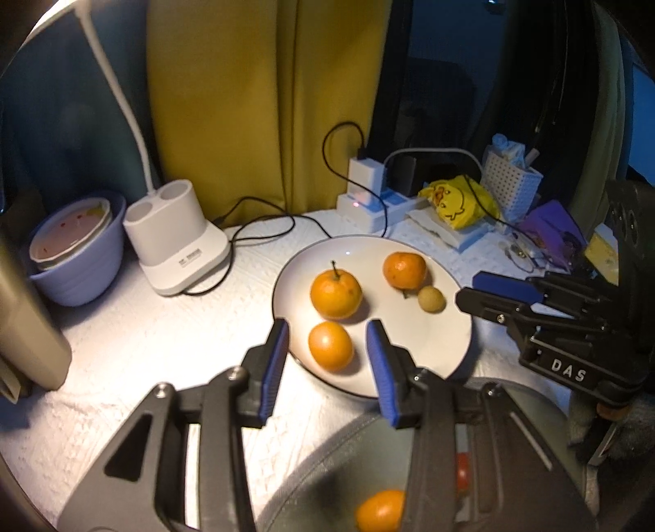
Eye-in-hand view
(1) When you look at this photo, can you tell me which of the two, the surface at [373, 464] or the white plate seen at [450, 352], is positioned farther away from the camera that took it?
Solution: The white plate seen at [450, 352].
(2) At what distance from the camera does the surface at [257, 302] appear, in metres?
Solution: 0.228 m.
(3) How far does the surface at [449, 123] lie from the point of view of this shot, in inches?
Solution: 16.8 in.
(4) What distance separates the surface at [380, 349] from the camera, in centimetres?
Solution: 8.7 cm.
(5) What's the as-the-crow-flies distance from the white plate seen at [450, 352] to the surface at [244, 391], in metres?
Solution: 0.171 m.
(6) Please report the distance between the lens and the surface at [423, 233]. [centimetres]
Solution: 33.3 cm.
